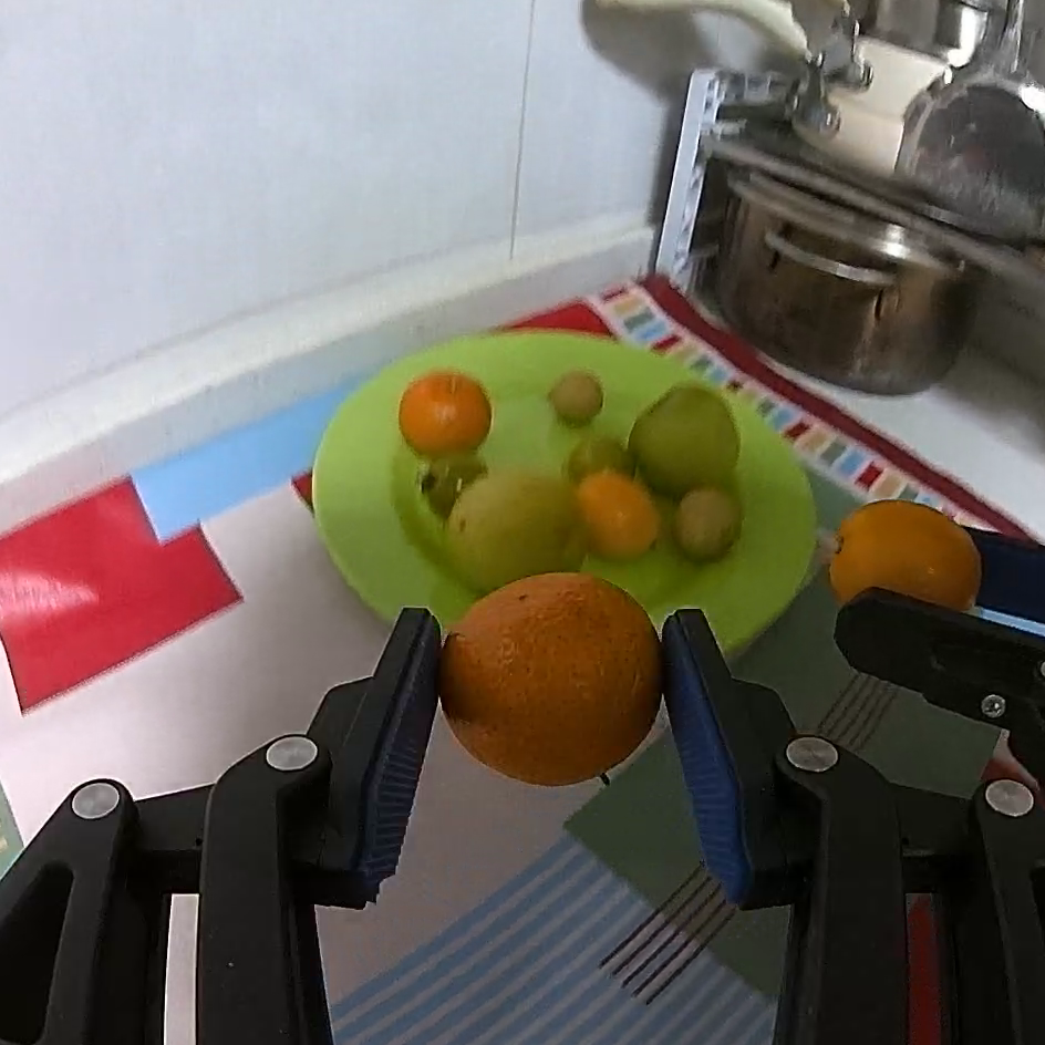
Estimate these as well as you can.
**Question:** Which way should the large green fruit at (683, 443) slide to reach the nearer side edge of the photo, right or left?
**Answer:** right

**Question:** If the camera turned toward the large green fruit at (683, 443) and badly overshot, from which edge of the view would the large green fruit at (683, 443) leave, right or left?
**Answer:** left

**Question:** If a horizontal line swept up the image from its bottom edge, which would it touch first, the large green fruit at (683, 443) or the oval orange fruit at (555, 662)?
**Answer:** the oval orange fruit

